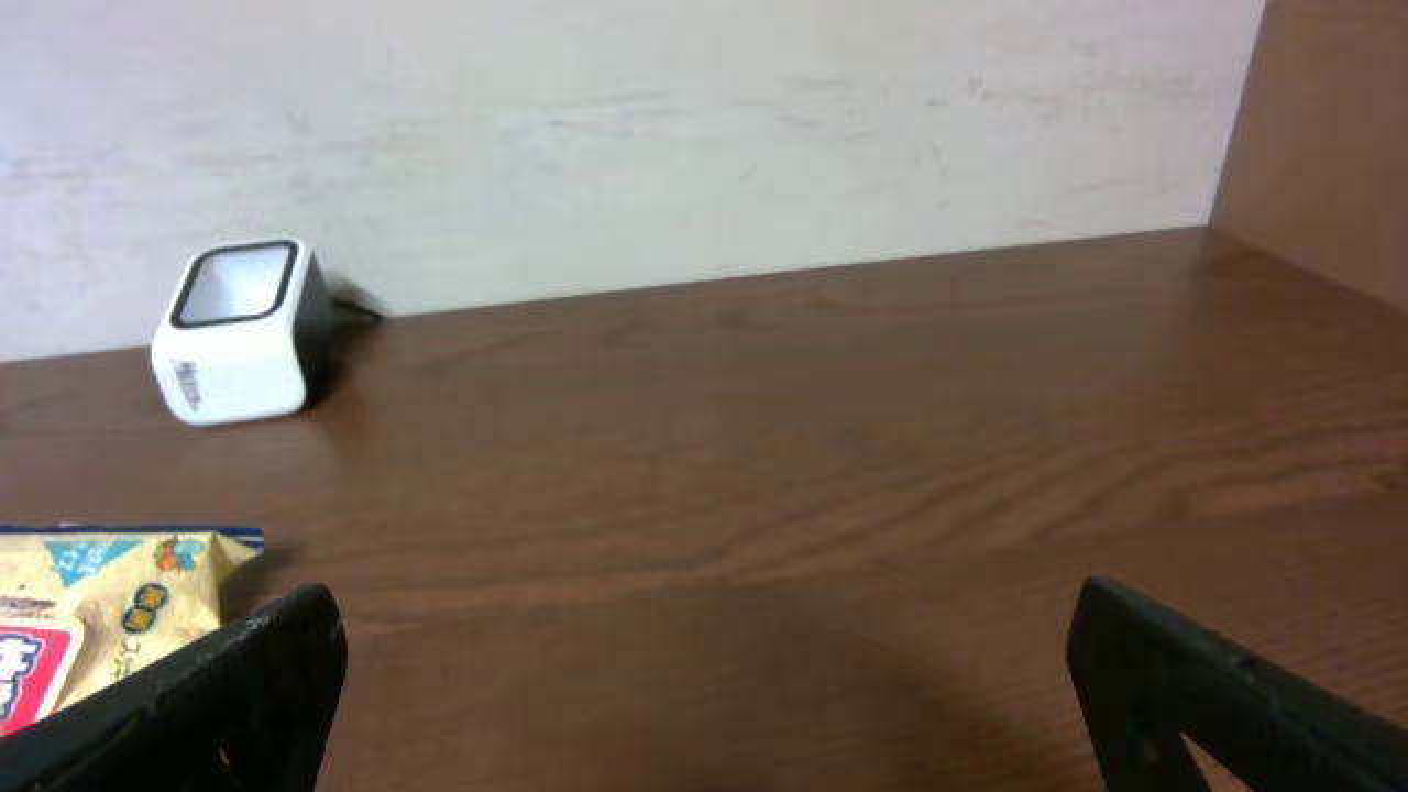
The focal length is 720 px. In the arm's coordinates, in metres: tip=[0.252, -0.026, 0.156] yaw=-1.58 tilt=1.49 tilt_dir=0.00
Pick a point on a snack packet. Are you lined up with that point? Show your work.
Snack packet: pixel (111, 590)
Going straight down, the gripper lands: below the image
Error right in the image ≈ -0.247 m
Error up in the image ≈ 0.139 m
Image right, in the arm's axes = (cos(yaw), sin(yaw)) = (cos(-1.58), sin(-1.58)) = (-0.009, -1.000)
Image up, in the arm's axes = (-sin(yaw), cos(yaw)) = (1.000, -0.009)
Move = error right × image right + error up × image up = -0.247 × (-0.009, -1.000) + 0.139 × (1.000, -0.009) = (0.141, 0.246) m
Target = tip + move = (0.252, -0.026) + (0.141, 0.246) = (0.393, 0.220) m
Length of the move = √(0.141² + 0.246²) = 0.284 m
Lined up (within 0.02 m)? 0.284 ≥ 0.02, so no
